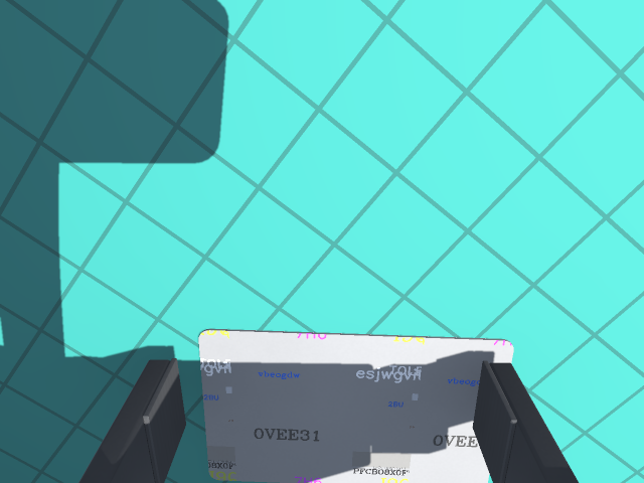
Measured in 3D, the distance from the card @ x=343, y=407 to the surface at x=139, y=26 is 4.3 inches.
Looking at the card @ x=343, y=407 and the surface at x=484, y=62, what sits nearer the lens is the surface at x=484, y=62.
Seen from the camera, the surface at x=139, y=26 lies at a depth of 4.1 inches.
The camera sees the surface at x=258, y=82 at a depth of 4.2 inches.
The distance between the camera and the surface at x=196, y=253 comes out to 4.8 inches.
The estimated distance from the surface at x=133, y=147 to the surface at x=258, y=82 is 1.3 inches.
